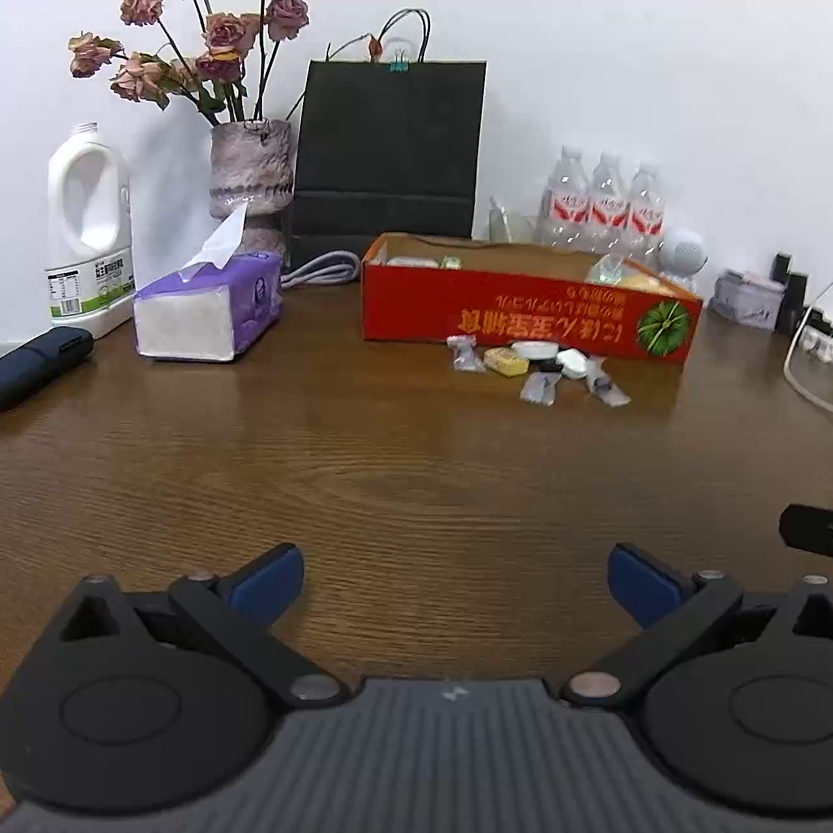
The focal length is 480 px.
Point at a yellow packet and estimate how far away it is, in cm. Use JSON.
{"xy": [505, 362], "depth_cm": 37.1}
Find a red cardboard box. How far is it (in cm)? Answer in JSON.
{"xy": [523, 314], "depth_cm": 41.4}
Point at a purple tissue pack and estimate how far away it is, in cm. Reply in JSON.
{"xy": [209, 308], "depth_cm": 33.2}
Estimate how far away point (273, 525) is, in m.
0.21
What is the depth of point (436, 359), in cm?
39.2
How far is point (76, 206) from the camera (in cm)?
34.2
